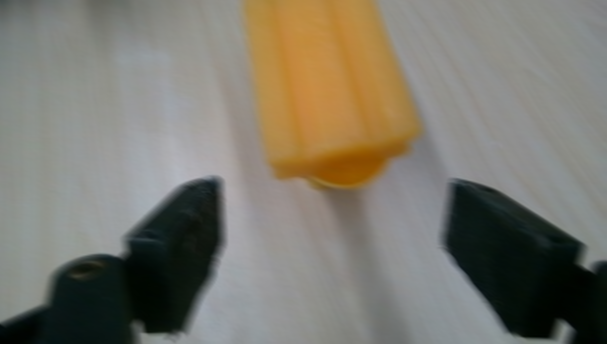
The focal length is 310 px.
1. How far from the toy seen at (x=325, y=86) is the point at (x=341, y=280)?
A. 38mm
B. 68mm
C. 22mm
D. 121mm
D. 121mm
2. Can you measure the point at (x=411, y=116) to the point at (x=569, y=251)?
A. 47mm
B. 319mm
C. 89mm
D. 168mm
C. 89mm
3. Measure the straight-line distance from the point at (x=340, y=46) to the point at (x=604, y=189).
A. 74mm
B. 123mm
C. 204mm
C. 204mm
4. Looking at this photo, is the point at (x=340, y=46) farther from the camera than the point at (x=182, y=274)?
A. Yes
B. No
A. Yes
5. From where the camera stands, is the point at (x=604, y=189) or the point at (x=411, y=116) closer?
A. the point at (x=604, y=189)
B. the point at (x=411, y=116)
B. the point at (x=411, y=116)
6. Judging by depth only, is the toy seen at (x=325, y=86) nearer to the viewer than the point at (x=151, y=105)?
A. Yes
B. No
A. Yes
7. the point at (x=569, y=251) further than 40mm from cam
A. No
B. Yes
B. Yes
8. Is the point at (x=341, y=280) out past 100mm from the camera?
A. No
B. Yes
B. Yes
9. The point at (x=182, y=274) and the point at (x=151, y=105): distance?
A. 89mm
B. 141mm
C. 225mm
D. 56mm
C. 225mm
